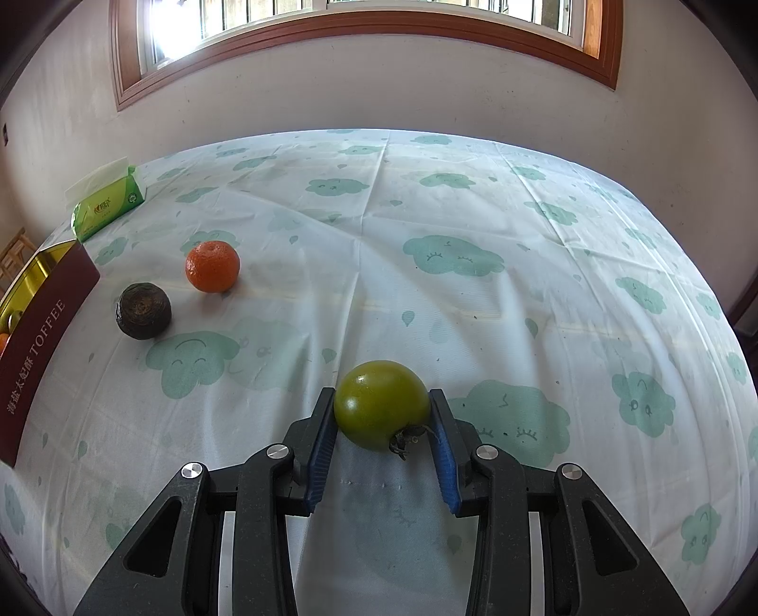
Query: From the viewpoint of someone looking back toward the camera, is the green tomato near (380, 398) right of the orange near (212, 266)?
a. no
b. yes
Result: a
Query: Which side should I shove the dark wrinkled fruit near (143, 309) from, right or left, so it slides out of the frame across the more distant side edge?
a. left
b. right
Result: a
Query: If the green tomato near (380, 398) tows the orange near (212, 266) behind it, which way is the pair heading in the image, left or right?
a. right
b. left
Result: a
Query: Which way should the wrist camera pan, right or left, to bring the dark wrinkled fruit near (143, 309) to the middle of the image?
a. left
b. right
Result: a
